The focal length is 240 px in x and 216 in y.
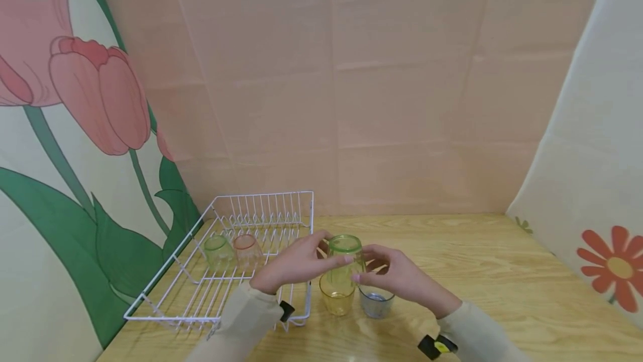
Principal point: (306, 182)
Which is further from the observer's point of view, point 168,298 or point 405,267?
point 168,298

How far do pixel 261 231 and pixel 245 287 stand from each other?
44.9cm

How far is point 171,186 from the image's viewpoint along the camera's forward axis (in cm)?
71.9

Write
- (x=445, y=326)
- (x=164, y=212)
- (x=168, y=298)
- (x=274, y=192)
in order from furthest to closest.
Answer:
(x=274, y=192)
(x=164, y=212)
(x=168, y=298)
(x=445, y=326)

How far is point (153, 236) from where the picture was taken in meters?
0.63

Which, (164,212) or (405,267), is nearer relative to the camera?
(405,267)

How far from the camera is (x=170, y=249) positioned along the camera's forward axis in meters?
0.69

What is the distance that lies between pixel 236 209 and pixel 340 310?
48.8 centimetres

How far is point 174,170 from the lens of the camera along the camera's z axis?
74.0 centimetres

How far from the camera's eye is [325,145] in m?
0.68

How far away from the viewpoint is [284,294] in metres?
0.56

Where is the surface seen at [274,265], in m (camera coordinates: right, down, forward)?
(-0.046, 0.134, 0.345)

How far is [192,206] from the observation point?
0.82 m

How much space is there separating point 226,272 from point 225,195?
0.29m

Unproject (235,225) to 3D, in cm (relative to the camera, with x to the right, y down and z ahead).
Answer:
(-23.7, 16.1, 79.1)

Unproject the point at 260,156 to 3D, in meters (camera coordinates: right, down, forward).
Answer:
(-0.136, -0.084, 0.708)

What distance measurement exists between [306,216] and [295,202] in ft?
0.21

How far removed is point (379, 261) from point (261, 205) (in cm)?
46.4

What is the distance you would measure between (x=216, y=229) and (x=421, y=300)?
678 mm

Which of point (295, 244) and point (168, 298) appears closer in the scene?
point (295, 244)

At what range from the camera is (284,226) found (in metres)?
0.79

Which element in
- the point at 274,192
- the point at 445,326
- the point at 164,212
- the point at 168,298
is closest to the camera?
the point at 445,326

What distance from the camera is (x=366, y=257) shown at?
0.45 metres
